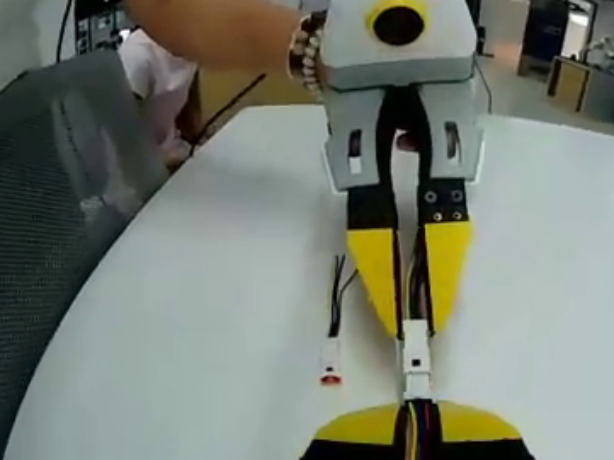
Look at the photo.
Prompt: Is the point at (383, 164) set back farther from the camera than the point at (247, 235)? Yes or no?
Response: No

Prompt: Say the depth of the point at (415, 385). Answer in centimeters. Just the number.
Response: 12.5

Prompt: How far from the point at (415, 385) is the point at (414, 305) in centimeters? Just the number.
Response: 4.1

